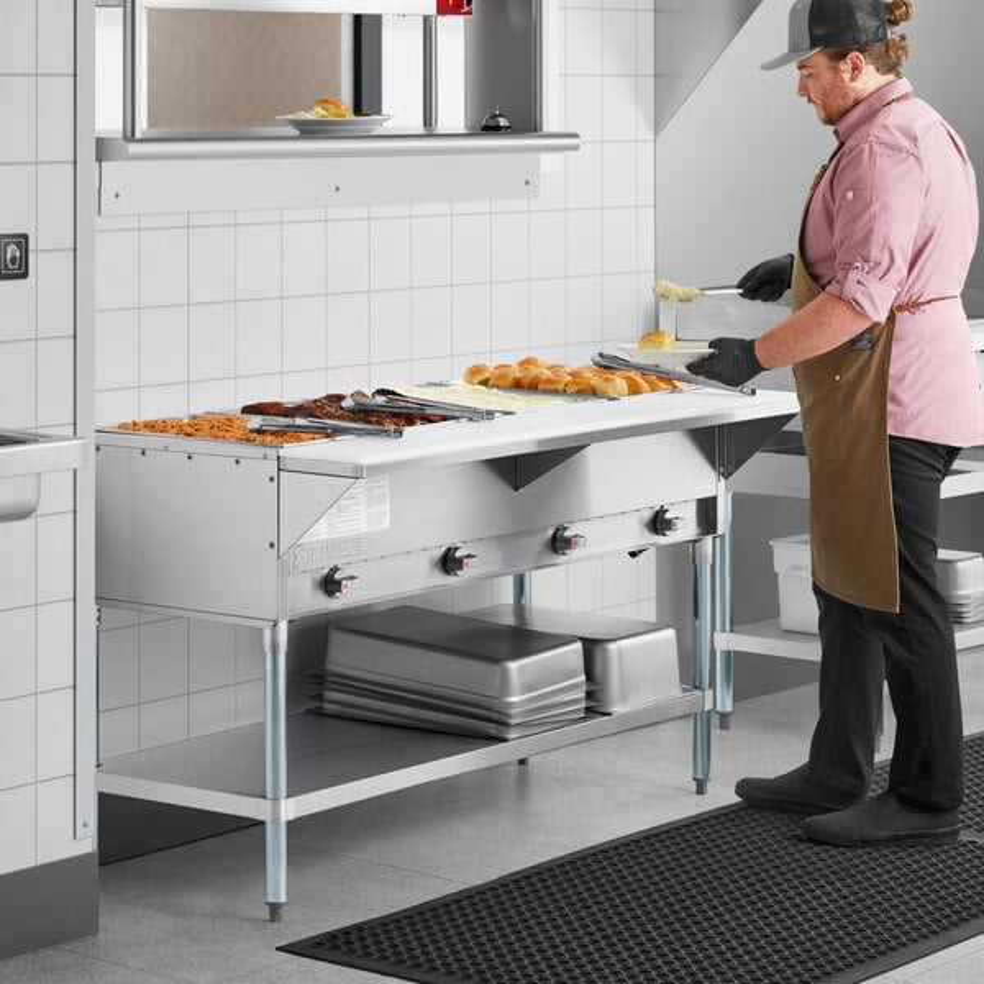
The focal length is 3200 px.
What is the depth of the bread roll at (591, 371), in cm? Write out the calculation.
Edge pixels: (572, 368), (606, 371)
Actual span ≈ 7.5 cm
Span in pixels = √((606 - 572)² + (371 - 368)²) = 34 px
Depth = focal length × actual span / span in pixels = 3200 × 7.5 / 34 = 705.9 cm
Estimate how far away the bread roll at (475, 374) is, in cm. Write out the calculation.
Edge pixels: (462, 374), (491, 374)
Actual span ≈ 6.3 cm
Span in pixels = 491 - 462 = 29 px
Depth = focal length × actual span / span in pixels = 3200 × 6.3 / 29 = 695.2 cm
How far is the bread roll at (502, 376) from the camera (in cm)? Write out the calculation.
Edge pixels: (488, 376), (518, 376)
Actual span ≈ 6.5 cm
Span in pixels = 518 - 488 = 30 px
Depth = focal length × actual span / span in pixels = 3200 × 6.5 / 30 = 693.3 cm
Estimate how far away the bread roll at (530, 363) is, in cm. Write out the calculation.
Edge pixels: (516, 363), (546, 362)
Actual span ≈ 6.7 cm
Span in pixels = √((546 - 516)² + (363 - 362)²) = 30 px
Depth = focal length × actual span / span in pixels = 3200 × 6.7 / 30 = 714.7 cm
